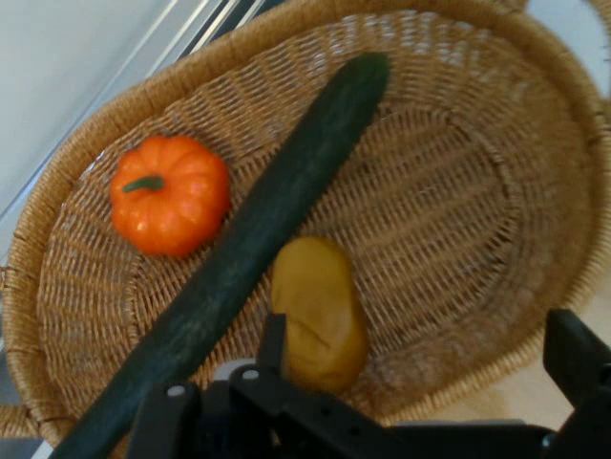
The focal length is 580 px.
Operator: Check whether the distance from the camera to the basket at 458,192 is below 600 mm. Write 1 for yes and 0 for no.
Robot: 1
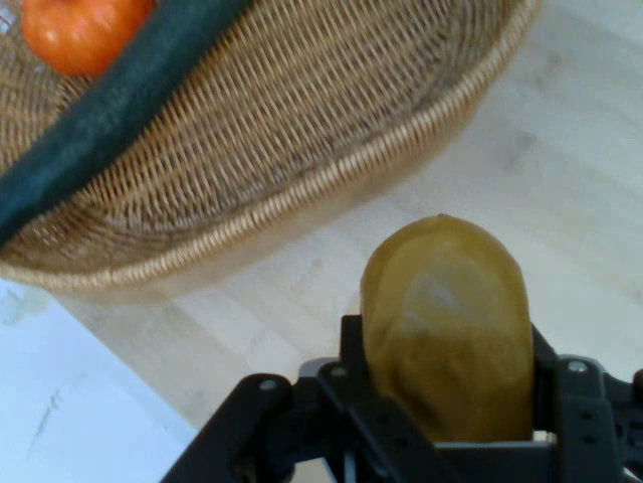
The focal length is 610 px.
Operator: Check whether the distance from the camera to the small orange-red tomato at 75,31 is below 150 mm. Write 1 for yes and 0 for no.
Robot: 0
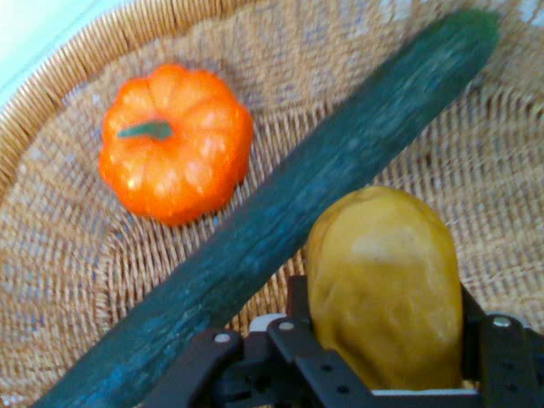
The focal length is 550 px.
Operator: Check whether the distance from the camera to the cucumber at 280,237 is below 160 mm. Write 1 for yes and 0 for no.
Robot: 0
